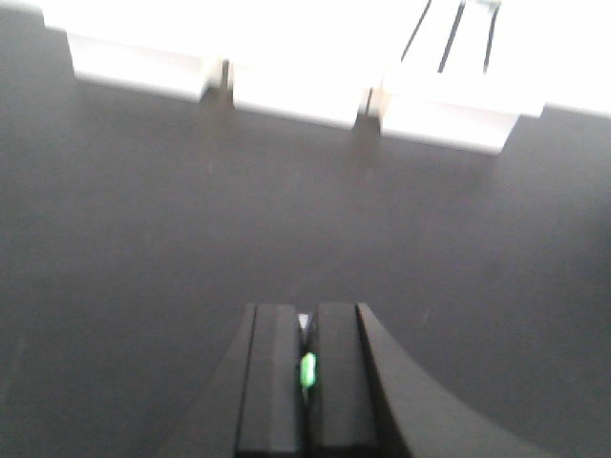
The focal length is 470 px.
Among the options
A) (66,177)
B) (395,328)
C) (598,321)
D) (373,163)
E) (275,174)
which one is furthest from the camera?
(373,163)

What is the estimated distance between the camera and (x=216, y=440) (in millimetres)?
70

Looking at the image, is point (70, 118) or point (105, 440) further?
point (70, 118)

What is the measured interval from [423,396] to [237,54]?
41.9cm

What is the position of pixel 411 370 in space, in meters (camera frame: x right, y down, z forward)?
(0.020, 0.029, 0.088)

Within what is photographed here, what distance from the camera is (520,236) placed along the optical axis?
1.235ft

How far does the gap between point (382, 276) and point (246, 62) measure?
25.7 centimetres

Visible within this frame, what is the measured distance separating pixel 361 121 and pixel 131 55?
0.800 ft

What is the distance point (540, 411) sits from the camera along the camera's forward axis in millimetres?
238

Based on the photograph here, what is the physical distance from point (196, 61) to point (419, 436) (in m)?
0.454

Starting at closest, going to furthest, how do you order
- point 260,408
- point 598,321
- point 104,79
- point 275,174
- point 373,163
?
point 260,408 → point 598,321 → point 275,174 → point 373,163 → point 104,79

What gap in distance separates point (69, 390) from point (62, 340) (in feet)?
0.098

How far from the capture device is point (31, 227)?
291 millimetres

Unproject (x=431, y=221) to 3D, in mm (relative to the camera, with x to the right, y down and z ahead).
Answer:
(100, 7, 372)

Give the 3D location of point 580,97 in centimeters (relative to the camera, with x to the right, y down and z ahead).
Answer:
(39.7, -16.5, 68.4)

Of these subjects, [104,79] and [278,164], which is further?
[104,79]

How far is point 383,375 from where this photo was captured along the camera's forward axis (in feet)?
0.277

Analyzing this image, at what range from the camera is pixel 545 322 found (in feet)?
0.968

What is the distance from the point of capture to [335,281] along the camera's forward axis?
0.966 feet

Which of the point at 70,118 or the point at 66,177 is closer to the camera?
the point at 66,177

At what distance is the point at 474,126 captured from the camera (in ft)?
1.584

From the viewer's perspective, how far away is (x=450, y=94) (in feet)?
1.488

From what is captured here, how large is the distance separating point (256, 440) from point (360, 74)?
1.368 feet
